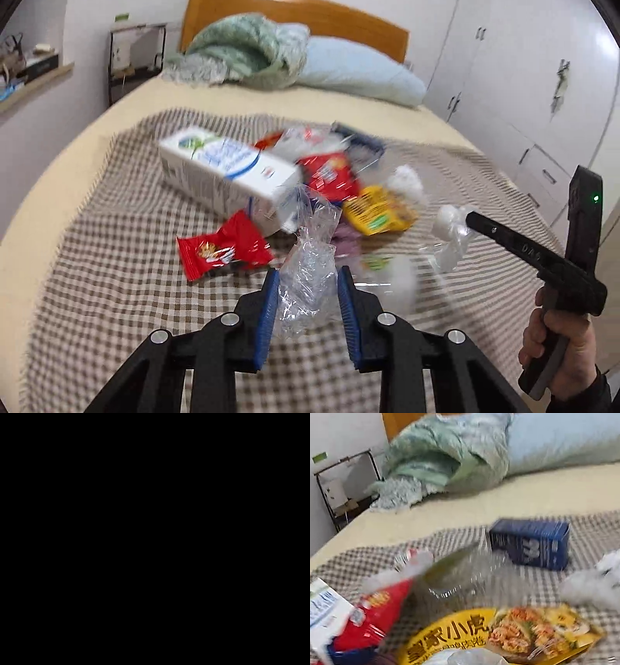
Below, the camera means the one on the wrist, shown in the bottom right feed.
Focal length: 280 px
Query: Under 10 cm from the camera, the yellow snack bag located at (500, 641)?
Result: No.
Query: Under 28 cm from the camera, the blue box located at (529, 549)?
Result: No.
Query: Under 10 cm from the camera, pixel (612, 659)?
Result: No.
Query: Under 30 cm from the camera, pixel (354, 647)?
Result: Yes.
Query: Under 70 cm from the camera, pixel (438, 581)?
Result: Yes.
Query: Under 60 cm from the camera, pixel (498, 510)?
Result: No.
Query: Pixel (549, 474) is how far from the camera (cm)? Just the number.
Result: 100.8
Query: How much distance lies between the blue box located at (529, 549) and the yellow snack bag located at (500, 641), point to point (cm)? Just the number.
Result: 20.9
